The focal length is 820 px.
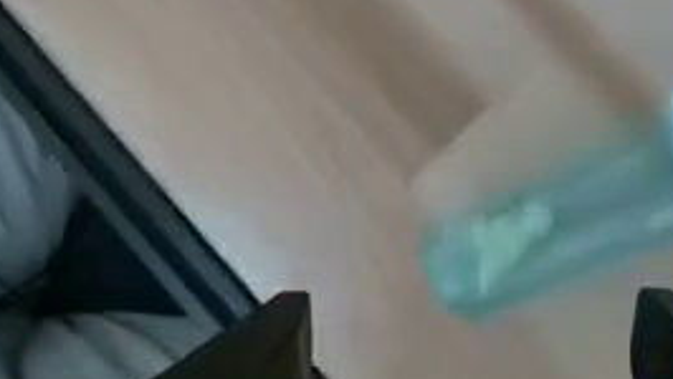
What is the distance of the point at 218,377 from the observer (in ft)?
0.258

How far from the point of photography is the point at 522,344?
176mm

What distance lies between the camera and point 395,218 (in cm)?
18.3

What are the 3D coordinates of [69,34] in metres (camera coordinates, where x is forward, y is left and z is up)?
(0.216, 0.068, 0.040)

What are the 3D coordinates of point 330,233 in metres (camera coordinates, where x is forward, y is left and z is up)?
(0.193, 0.001, -0.010)

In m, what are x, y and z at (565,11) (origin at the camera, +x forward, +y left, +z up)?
(0.150, -0.043, 0.033)

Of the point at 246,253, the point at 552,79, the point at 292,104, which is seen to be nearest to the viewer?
the point at 552,79

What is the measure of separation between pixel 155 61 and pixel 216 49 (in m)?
0.019

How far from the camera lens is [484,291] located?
0.173 m

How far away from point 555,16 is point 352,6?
0.044m

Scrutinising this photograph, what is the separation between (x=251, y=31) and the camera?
0.187 m

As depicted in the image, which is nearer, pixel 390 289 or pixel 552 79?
pixel 552 79

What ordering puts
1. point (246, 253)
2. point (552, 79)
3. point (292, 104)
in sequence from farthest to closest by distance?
point (246, 253) > point (292, 104) > point (552, 79)

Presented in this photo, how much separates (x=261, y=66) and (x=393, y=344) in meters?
0.072

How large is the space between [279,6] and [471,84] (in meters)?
0.048

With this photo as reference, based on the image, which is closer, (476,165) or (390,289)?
(476,165)

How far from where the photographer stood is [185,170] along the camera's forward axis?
21.0 centimetres

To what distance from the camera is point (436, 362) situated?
18.9 centimetres

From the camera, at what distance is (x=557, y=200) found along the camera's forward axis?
0.161 meters

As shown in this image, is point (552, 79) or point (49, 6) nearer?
point (552, 79)

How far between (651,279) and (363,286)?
0.067 m

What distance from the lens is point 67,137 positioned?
22.5cm

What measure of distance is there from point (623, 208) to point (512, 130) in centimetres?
2.7
